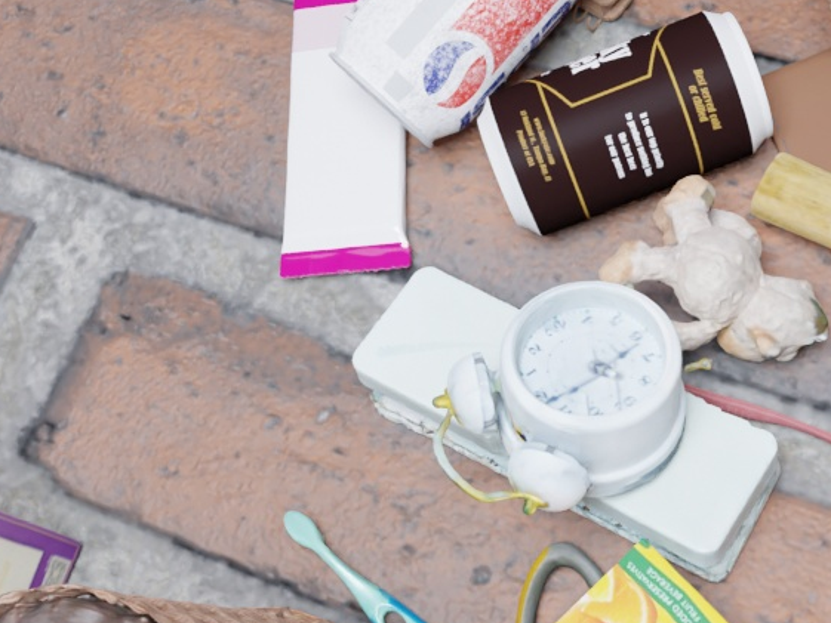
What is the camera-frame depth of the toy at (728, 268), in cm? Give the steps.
Edges: (661, 197), (823, 341)
Real size across the view: about 10.0 cm
Size in pixels = sqrt((823 - 661)^2 + (341 - 197)^2) = 217 px
Focal length: about 1360 px
Depth = focal length * real size / size in pixels = 1360 * 10.0 / 217 = 62.7 cm
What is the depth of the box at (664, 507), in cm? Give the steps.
Edges: (374, 325), (759, 516)
Real size across the view: about 19.8 cm
Size in pixels = sqrt((759 - 374)^2 + (516 - 325)^2) = 430 px
Depth = focal length * real size / size in pixels = 1360 * 19.8 / 430 = 62.6 cm
